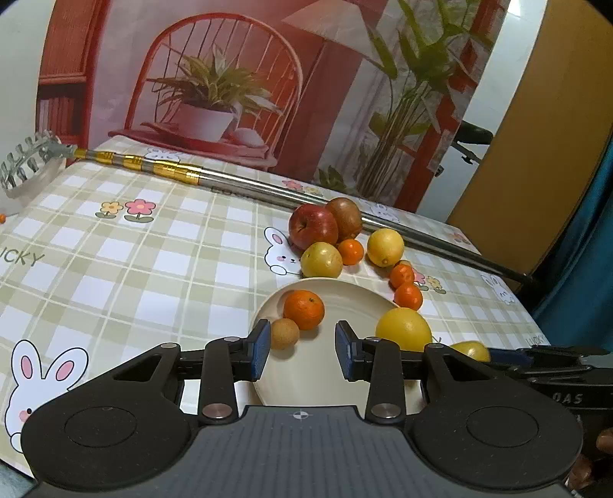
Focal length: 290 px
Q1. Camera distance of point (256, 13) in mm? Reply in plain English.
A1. Looking through the camera, point (256, 13) is about 472 mm away.

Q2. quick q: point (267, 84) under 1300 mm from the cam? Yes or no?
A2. Yes

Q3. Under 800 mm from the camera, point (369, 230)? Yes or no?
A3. Yes

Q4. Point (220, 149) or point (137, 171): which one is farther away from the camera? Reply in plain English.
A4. Checking point (220, 149) against point (137, 171), the farther from the camera turns out to be point (220, 149).

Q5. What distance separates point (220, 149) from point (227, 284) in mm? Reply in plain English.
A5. The distance separating point (220, 149) and point (227, 284) is roughly 523 mm.

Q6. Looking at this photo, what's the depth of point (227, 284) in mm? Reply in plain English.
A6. The distance between the lens and point (227, 284) is 282 mm.

